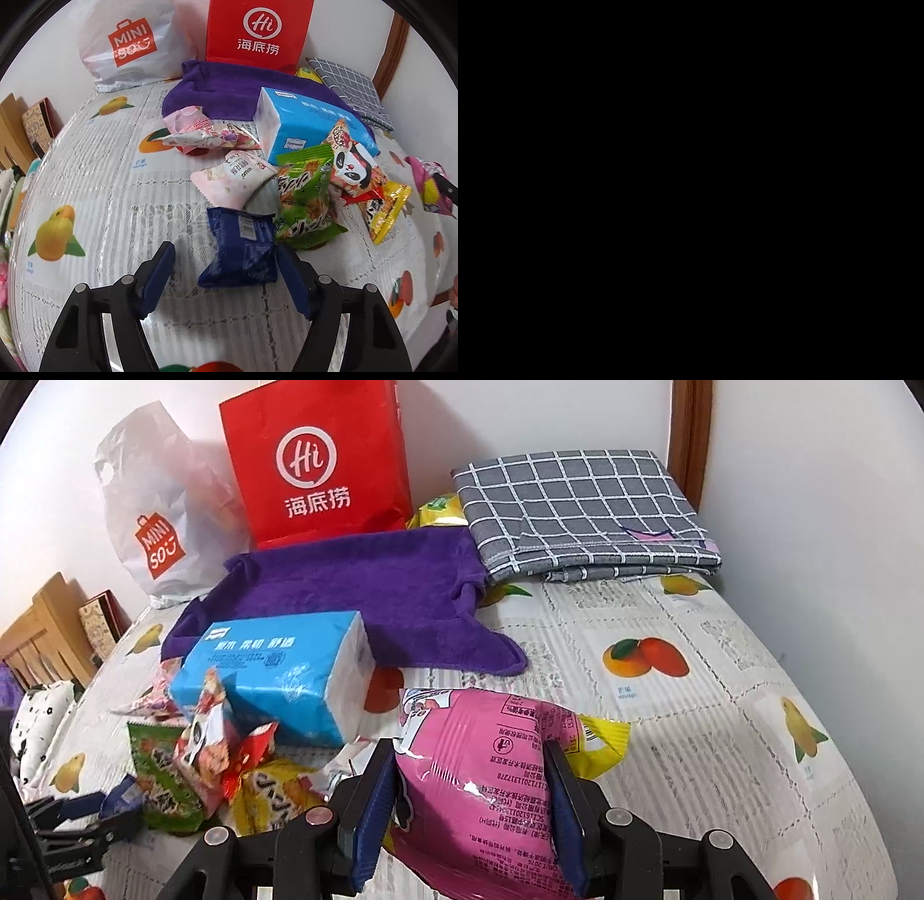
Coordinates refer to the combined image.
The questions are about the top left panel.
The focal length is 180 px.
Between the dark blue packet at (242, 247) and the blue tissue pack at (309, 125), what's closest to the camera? the dark blue packet
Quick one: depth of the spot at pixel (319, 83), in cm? 33.4 cm
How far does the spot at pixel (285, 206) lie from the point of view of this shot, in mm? 122 mm
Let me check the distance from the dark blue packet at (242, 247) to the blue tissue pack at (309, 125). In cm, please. 12.7 cm
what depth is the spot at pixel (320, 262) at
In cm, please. 12.5 cm
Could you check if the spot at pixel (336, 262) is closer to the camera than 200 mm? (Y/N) Y
